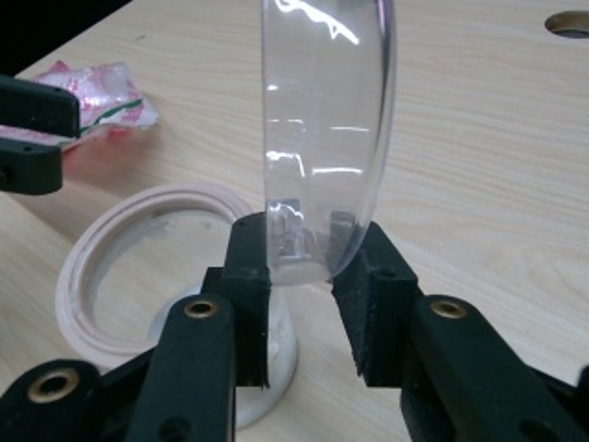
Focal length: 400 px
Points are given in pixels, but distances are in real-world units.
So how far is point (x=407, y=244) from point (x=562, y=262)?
~7.9 cm.
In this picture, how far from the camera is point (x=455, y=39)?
~37.7 cm.
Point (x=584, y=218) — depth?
~23.9 cm.
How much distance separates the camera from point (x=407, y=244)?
~24.4 cm.
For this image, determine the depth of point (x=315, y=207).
~8.0 cm.
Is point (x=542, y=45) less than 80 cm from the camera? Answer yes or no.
Yes.
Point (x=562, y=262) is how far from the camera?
~22.3 cm.
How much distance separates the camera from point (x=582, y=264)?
~22.1 cm.
